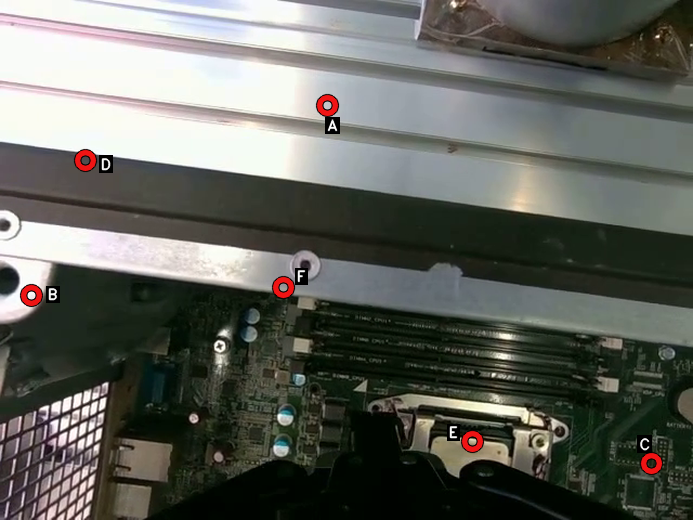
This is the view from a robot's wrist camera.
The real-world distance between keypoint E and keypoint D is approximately 202 millimetres.
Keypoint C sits 217 millimetres from the camera.
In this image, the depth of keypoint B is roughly 71 millimetres.
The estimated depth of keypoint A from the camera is 249 millimetres.
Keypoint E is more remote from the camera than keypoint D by 139 millimetres.
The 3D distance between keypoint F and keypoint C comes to 243 millimetres.
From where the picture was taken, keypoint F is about 70 millimetres away.
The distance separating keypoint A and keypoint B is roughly 207 millimetres.
